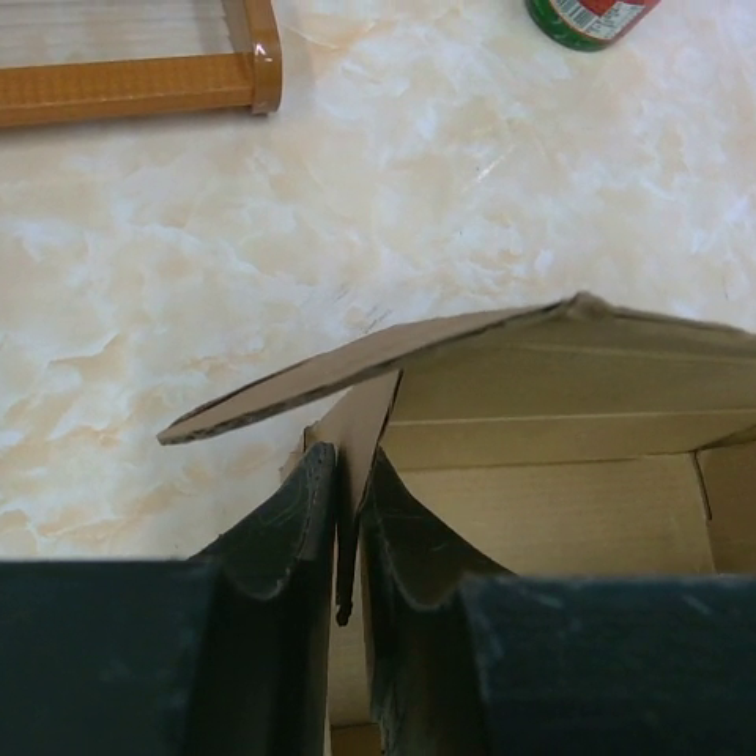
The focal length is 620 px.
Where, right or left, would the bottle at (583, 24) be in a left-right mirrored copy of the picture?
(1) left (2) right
1
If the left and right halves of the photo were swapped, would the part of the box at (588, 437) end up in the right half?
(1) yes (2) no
2
